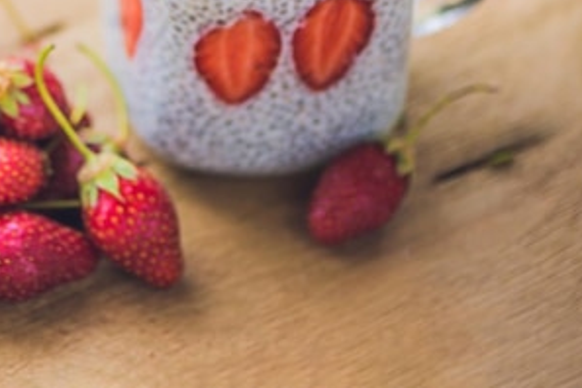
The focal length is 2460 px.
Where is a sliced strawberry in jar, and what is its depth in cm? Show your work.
Location: (238, 57)
Endpoints: (210, 89), (269, 20)
Size in pixels = √((269 − 210)² + (89 − 20)²) = 91 px
Physical size ≈ 2.3 cm
Depth = focal length × physical size ÷ size in pixels = 2460 × 2.3 ÷ 91 = 62.2 cm
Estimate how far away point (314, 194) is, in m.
0.643
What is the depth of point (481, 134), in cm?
66.8
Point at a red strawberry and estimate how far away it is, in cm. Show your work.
Location: (124, 204)
Endpoints: (40, 55), (169, 285)
Size in pixels = √((169 − 40)² + (285 − 55)²) = 264 px
Physical size ≈ 6.6 cm
Depth = focal length × physical size ÷ size in pixels = 2460 × 6.6 ÷ 264 = 61.5 cm
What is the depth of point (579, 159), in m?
0.659
